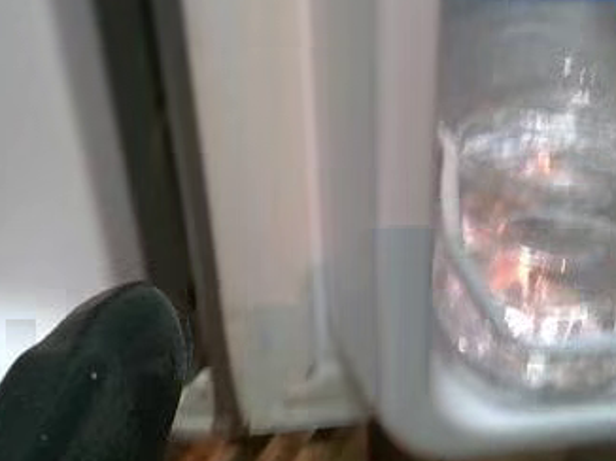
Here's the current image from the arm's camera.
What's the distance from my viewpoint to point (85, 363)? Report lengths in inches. I'd estimate 2.9 in.
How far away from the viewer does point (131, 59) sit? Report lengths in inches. 8.5 in from the camera.
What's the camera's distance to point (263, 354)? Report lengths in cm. 24.4 cm or so.
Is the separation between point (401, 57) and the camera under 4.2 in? No.
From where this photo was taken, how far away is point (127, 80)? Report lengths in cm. The camera is 22.0 cm from point (127, 80).
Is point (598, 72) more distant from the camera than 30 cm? No.
